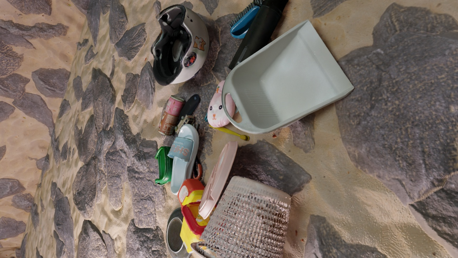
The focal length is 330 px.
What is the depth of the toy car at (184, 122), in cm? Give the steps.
Endpoints: (174, 129), (194, 117)
True size ≈ 8.4 cm
Apparent size = sqrt((194 - 174)^2 + (129 - 117)^2) = 23 px
Distance from the camera = focal length * true size / apparent size = 330 * 8.4 / 23 = 120.5 cm
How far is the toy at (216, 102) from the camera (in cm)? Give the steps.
Endpoints: (224, 80), (206, 120)
True size ≈ 13.6 cm
Apparent size = sqrt((224 - 206)^2 + (120 - 80)^2) = 44 px
Distance from the camera = focal length * true size / apparent size = 330 * 13.6 / 44 = 102.0 cm
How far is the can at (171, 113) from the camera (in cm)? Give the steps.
Endpoints: (177, 96), (163, 134)
True size ≈ 15.3 cm
Apparent size = sqrt((177 - 163)^2 + (134 - 96)^2) = 40 px
Distance from the camera = focal length * true size / apparent size = 330 * 15.3 / 40 = 126.2 cm
